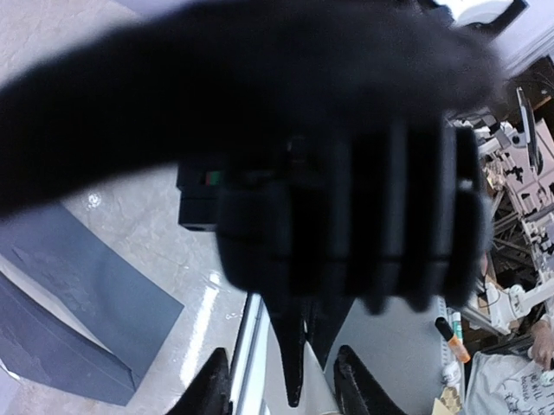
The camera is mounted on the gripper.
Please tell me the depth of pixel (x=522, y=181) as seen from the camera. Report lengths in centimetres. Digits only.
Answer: 337.6
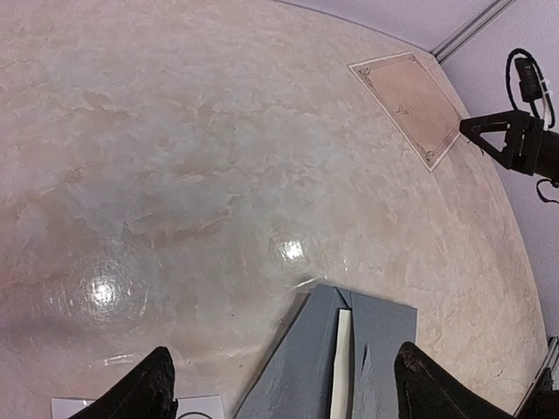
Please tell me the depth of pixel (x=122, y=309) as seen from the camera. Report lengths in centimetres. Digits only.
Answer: 17.5
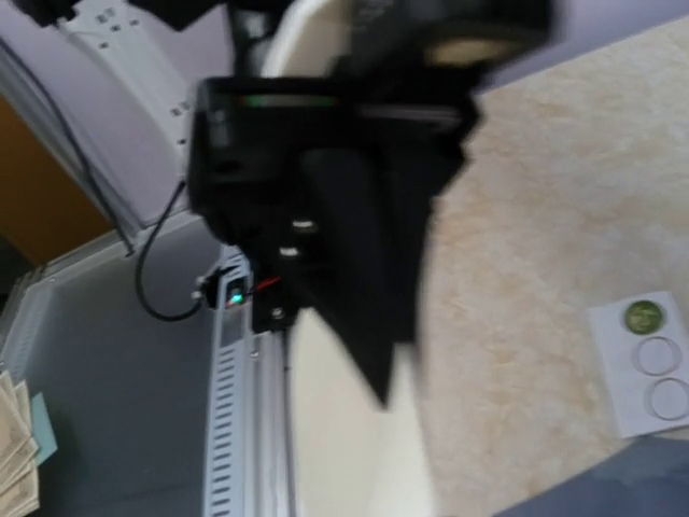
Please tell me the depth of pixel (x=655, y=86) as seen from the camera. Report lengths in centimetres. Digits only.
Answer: 56.1
